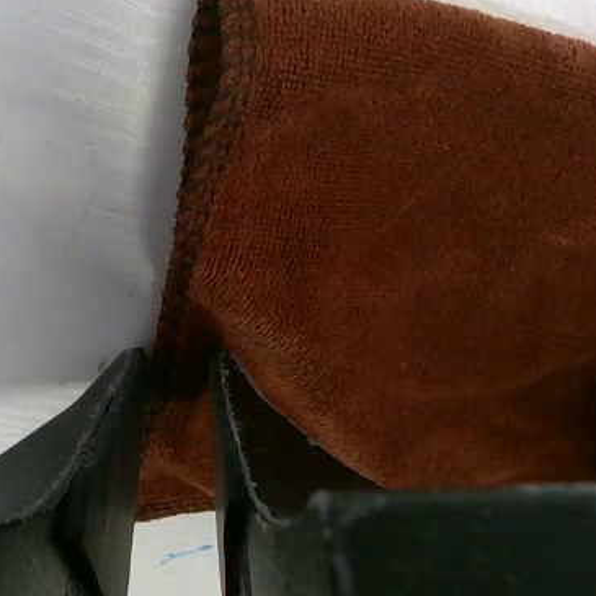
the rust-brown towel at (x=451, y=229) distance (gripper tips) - 7.0 centimetres
